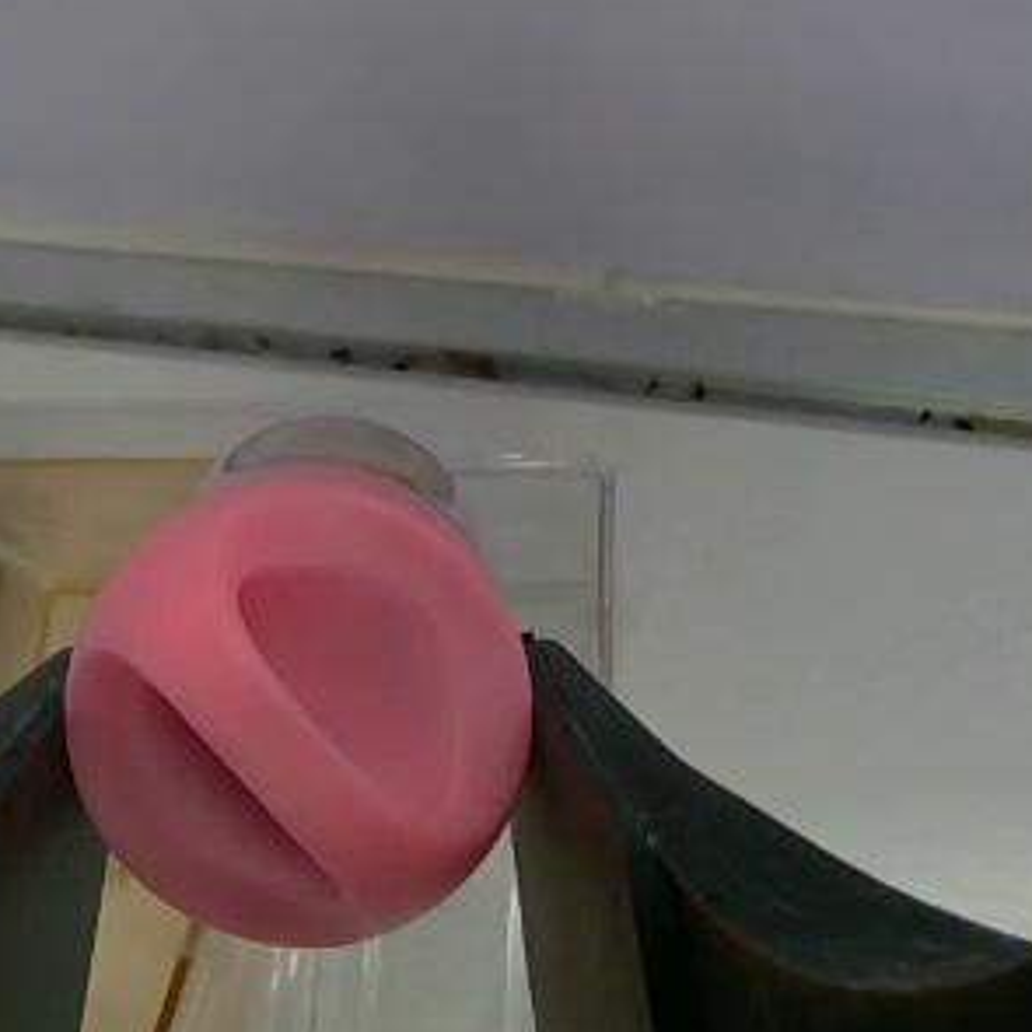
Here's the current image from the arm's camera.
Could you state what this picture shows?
The picture shows a close view of a rounded pink object between two dark gripper fingers, above a white surface with clear and tan items.
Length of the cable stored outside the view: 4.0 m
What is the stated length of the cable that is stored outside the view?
4.0 m
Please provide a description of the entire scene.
A rounded pink object with two recessed areas on either side of a raised ridge is positioned between two dark gripper fingers. Behind it are clear, transparent material and a tan or wooden-looking area on a white surface. A pale strip with dark specks along its lower edge runs across the background, with a plain greyish area above it.
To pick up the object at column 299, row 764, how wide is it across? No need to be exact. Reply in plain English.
It measures about 4 cm.
